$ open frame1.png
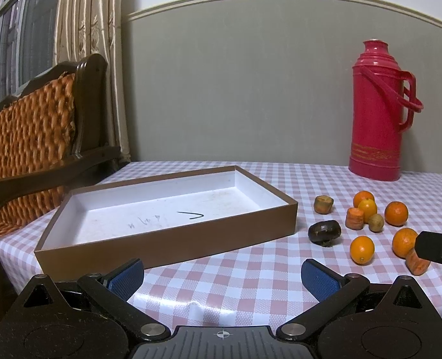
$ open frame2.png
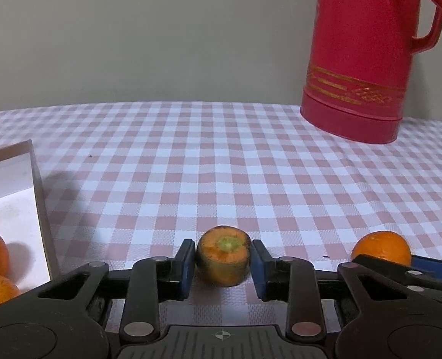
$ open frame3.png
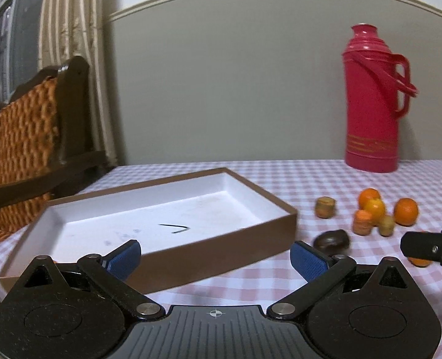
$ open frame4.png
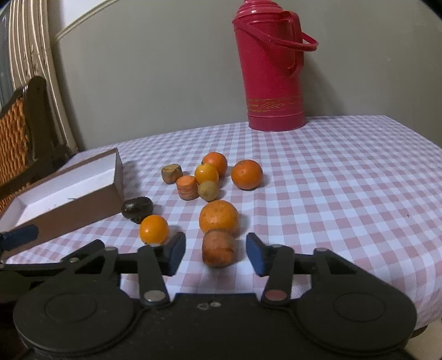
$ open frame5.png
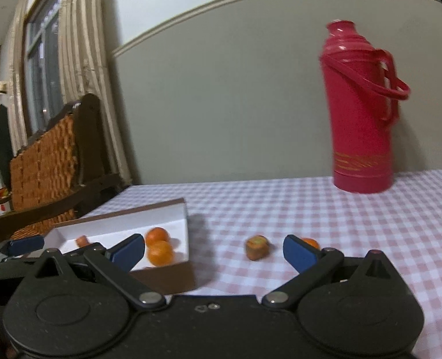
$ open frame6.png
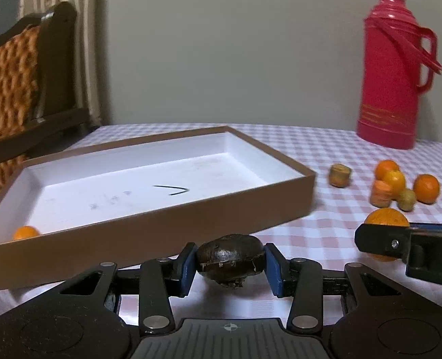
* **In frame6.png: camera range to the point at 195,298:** 15.7 cm.
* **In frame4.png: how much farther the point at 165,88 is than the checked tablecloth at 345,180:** 34.0 cm.
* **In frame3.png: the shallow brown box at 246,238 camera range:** 21.3 cm.
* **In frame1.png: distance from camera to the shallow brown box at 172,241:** 24.7 cm.
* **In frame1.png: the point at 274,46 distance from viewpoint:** 61.4 cm.
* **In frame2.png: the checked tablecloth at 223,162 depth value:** 27.4 cm.
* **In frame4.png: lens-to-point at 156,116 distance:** 63.6 cm.
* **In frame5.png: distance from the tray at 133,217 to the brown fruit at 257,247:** 26.3 cm.
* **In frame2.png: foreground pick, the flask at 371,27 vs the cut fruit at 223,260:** The cut fruit.
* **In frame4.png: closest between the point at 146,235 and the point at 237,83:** The point at 146,235.
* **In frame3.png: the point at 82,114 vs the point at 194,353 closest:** The point at 194,353.
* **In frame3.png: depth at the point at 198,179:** 39.9 cm.
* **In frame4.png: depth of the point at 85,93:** 61.6 cm.
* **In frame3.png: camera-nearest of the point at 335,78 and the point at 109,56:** The point at 335,78.
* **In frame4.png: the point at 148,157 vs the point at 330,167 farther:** The point at 148,157.
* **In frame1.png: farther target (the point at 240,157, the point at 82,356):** The point at 240,157.
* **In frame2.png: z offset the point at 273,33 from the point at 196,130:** 6.2 cm.
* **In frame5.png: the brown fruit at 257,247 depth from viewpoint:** 26.1 cm.
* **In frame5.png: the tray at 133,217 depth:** 40.2 cm.
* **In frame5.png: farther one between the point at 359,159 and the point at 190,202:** The point at 190,202.
